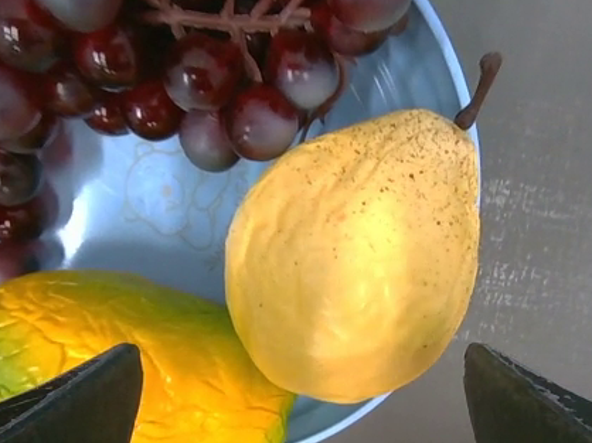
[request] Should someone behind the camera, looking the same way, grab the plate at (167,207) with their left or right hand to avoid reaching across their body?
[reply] left
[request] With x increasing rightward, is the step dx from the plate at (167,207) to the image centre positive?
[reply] yes
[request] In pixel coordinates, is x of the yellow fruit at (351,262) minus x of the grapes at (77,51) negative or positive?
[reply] positive
